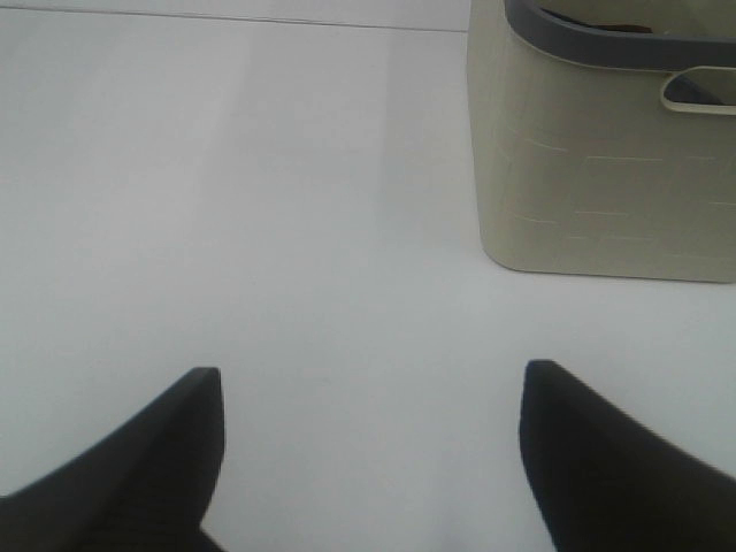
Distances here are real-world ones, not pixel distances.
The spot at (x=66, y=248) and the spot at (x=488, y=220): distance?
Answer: That's roughly 32.4 centimetres.
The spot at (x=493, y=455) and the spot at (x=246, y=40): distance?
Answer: That's roughly 51.4 centimetres.
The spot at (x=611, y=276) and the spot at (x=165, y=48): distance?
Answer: That's roughly 51.2 centimetres.
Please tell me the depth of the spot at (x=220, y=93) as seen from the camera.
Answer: 58.4 centimetres or so.
